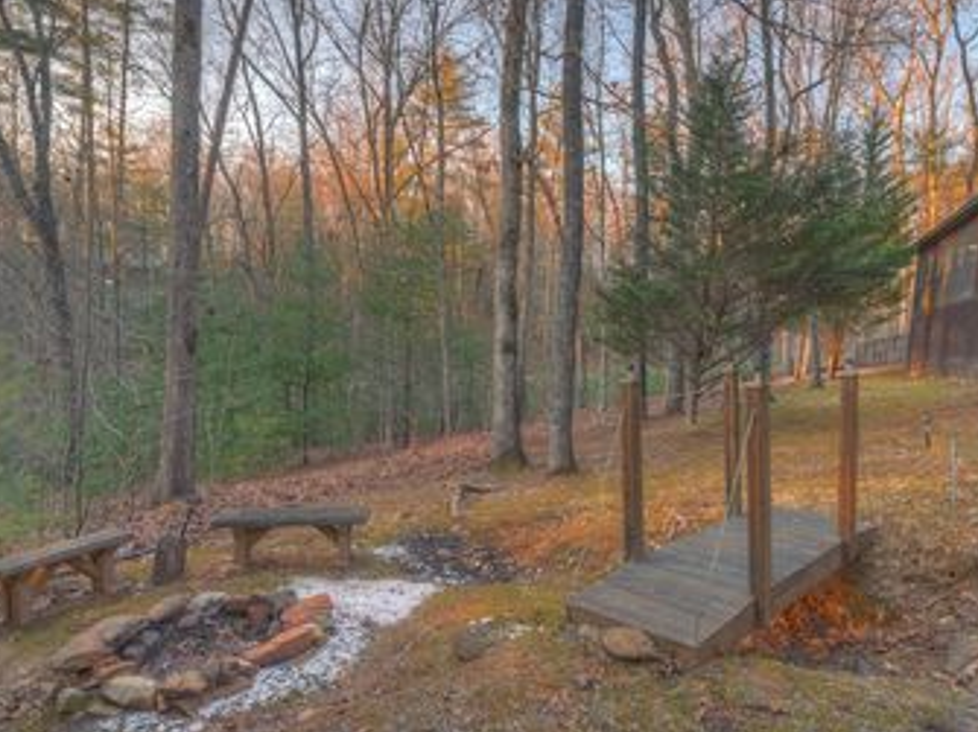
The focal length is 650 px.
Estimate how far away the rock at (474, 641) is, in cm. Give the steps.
Endpoints: (453, 655), (496, 626)
True span ≈ 27.0 cm
Apparent span = √((496 - 453)² + (655 - 626)²) = 52 px
Distance from the camera = focal length × true span / apparent span = 650 × 27.0 / 52 = 337.5 cm
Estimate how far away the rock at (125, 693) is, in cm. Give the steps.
Endpoints: (99, 691), (159, 691)
True span ≈ 29.1 cm
Apparent span = 159 - 99 = 60 px
Distance from the camera = focal length × true span / apparent span = 650 × 29.1 / 60 = 315.2 cm
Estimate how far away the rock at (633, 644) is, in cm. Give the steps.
Endpoints: (600, 644), (655, 644)
True span ≈ 26.5 cm
Apparent span = 655 - 600 = 55 px
Distance from the camera = focal length × true span / apparent span = 650 × 26.5 / 55 = 313.2 cm
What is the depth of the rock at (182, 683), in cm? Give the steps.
Endpoints: (159, 690), (210, 680)
True span ≈ 25.5 cm
Apparent span = √((210 - 159)² + (690 - 680)²) = 52 px
Distance from the camera = focal length × true span / apparent span = 650 × 25.5 / 52 = 318.8 cm
